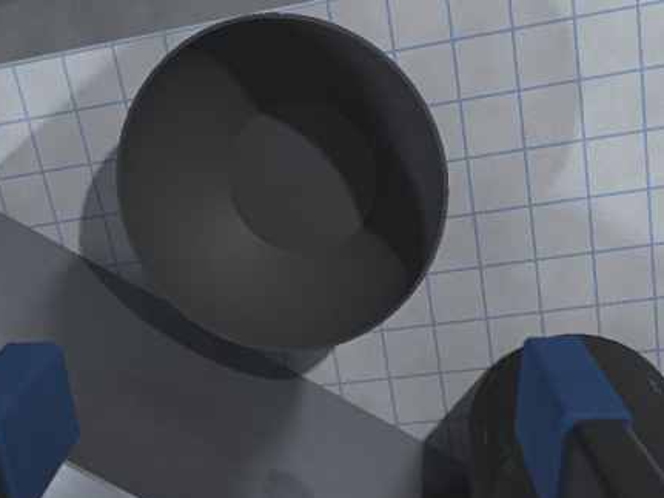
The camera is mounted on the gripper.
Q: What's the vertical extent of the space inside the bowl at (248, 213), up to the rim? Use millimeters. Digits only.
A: 36
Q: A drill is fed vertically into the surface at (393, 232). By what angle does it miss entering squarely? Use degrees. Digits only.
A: 51
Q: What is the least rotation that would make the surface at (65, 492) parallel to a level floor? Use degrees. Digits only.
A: 0
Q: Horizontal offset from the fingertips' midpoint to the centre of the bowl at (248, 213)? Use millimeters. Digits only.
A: 30
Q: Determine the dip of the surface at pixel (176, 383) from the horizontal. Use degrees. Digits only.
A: 90
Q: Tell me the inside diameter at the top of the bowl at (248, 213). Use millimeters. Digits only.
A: 99
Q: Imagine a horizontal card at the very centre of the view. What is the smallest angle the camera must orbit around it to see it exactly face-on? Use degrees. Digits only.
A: 15
